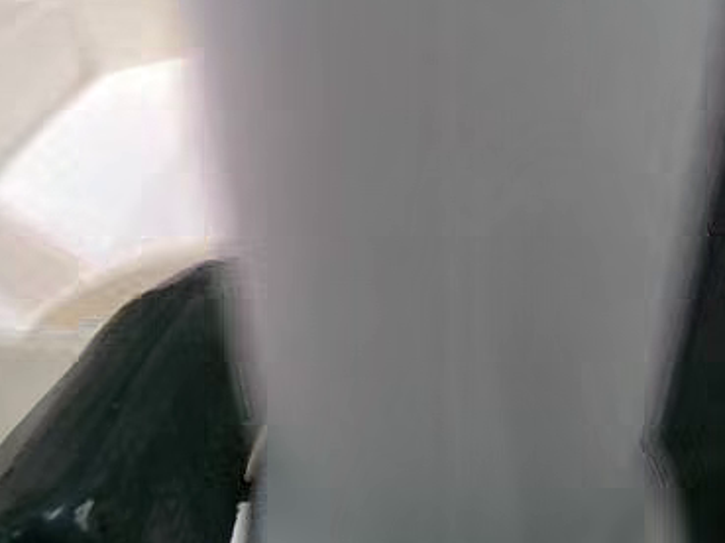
Query: For this image, determine the depth of pixel [610, 477]. Use inches. Tell me briefly.
Result: Close to 3.0 in.
Query: For this image, determine the depth of pixel [191, 498]. Use inches. Tell me briefly.
Result: Close to 2.8 in.
Query: For this image, determine the depth of pixel [201, 402]. Use inches. Tell me briefly.
Result: Close to 2.8 in.
Query: For this image, determine the depth of pixel [366, 286]. Use inches. Tell me briefly.
Result: Close to 2.5 in.
